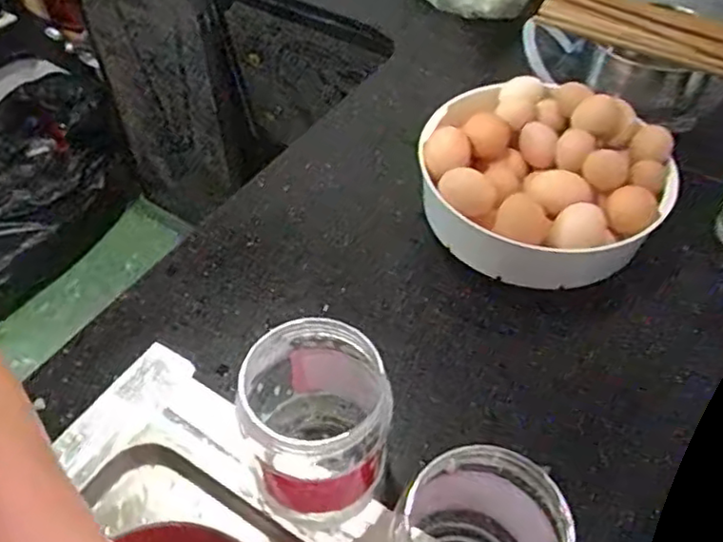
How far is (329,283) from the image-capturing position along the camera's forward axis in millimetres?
589

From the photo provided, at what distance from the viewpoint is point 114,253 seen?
1614 mm

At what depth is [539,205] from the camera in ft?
1.789

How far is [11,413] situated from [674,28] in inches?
24.95

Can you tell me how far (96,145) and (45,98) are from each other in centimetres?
17.2

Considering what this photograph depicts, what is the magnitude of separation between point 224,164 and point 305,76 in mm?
361

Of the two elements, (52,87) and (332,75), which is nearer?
(332,75)

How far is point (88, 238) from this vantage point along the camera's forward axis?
1.629 metres

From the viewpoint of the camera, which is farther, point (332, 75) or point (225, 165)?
point (225, 165)

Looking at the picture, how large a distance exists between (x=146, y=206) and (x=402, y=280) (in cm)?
119.5

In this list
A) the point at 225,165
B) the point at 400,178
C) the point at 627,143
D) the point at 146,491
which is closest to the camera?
the point at 146,491

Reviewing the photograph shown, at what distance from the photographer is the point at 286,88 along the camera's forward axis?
3.609 feet

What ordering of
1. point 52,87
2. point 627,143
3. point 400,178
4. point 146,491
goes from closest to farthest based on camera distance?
point 146,491 < point 627,143 < point 400,178 < point 52,87

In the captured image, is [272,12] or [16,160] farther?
[16,160]

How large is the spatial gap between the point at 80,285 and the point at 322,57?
3.098 ft

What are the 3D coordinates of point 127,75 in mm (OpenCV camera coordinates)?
(-465, -389, 1301)

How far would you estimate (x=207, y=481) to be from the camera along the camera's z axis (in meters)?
0.477

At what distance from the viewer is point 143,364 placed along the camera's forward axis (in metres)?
0.529

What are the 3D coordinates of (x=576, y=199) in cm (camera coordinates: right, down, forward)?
(17.5, -5.8, 53.2)

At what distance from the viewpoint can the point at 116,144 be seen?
1.641 meters

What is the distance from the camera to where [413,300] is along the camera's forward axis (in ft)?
1.876

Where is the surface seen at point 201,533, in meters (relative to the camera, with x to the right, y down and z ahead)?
(-0.141, 0.232, 0.577)

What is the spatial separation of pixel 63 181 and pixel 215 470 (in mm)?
1393
